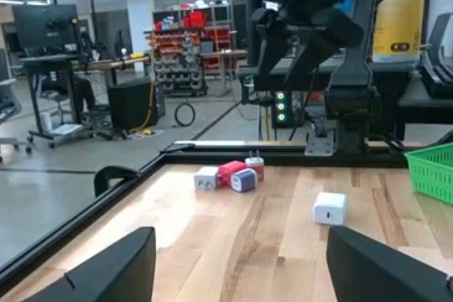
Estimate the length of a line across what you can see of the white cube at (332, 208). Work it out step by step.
Real size ≈ 4.0 cm
Opposite edges: (313, 208), (345, 208)
Size in the image = 345 - 313 = 32 px
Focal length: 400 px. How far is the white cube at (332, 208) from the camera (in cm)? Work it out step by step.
Depth = focal length · real size / size in the image = 400 · 4.0 / 32 = 50.0 cm
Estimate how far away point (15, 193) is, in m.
3.165
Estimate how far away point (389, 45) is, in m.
0.946
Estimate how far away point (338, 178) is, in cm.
67.7
